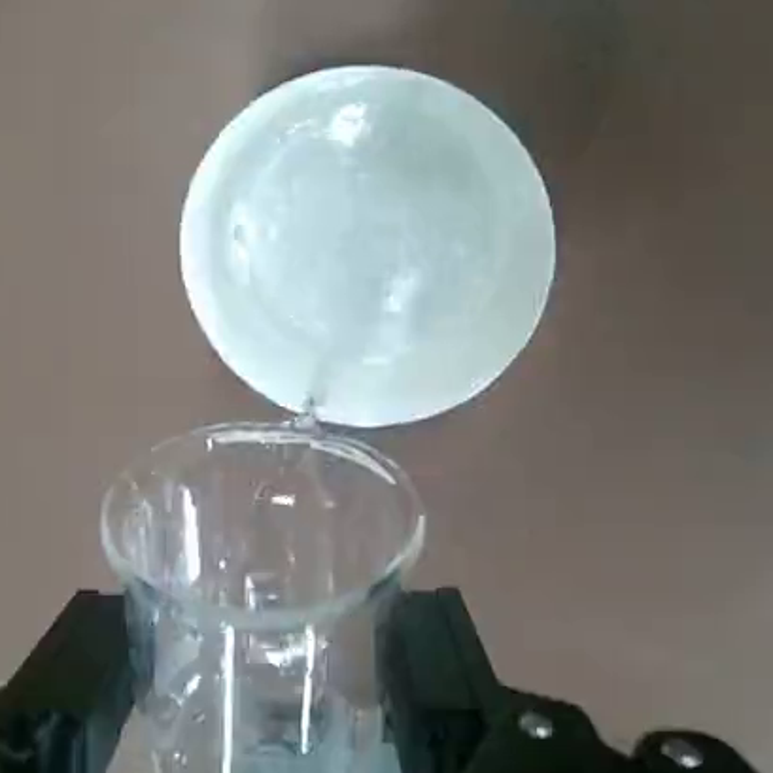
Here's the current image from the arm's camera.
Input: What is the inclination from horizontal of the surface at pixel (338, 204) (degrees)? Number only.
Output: 8
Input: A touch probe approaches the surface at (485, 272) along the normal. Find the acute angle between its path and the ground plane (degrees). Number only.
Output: 53
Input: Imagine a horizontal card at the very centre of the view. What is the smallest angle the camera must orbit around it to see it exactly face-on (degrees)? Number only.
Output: 27
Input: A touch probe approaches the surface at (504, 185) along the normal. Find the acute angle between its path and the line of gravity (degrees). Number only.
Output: 40
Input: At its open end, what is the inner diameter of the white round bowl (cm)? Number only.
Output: 11.0
